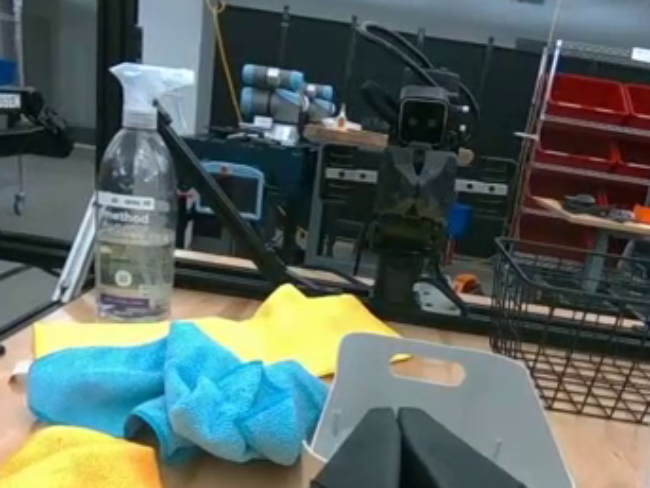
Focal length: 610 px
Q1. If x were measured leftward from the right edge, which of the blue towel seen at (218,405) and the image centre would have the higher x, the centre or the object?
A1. the object

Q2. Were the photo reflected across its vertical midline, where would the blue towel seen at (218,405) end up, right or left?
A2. right

